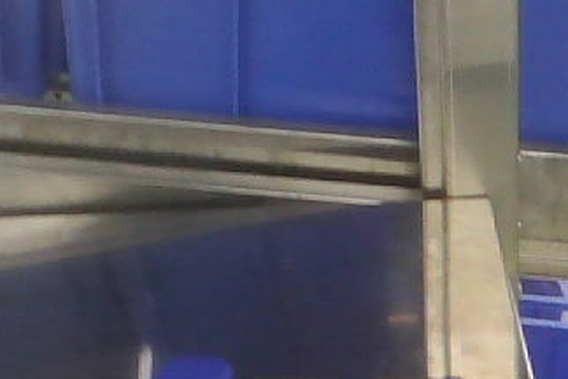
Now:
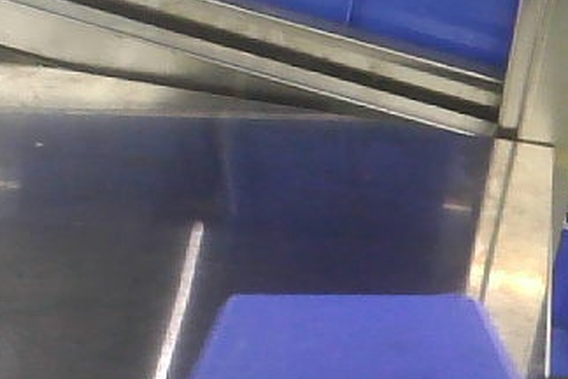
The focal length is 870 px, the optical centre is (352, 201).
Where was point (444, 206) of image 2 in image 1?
[383, 278]
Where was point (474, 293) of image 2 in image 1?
[437, 362]
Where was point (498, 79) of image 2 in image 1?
[412, 142]
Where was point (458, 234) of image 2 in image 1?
[405, 303]
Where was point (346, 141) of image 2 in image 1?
[254, 233]
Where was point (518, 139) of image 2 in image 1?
[447, 197]
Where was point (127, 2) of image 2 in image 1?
out of view
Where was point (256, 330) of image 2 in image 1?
out of view
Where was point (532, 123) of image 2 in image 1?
[458, 178]
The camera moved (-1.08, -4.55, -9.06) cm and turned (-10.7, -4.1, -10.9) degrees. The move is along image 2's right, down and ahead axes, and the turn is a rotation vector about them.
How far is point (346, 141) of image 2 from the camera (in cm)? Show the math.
In image 1: (254, 233)
Lens distortion: small
With the camera's turn undone = (254, 233) rotated by (10.7, 4.1, 10.9) degrees = (327, 57)
Parallax in y = 57 − 141 = -84 px
Pixels from centre = 57 − 201 = -144 px
Depth = (focal length × move down − pixels from centre × move ahead) / parallax = (870 × (-4.55) − (-144) × (-9.06)) / (-84) = (-3958.5 − 1304.64) / (-84) = -5263.14 / (-84) = 62.7 cm
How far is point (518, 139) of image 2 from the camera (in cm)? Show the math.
In image 1: (447, 197)
Lens distortion: small
With the camera's turn undone = (447, 197) rotated by (10.7, 4.1, 10.9) degrees = (527, 57)
Parallax in y = 57 − 139 = -82 px
Pixels from centre = 57 − 201 = -144 px
Depth = (focal length × move down − pixels from centre × move ahead) / parallax = (870 × (-4.55) − (-144) × (-9.06)) / (-82) = (-3958.5 − 1304.64) / (-82) = -5263.14 / (-82) = 64.2 cm
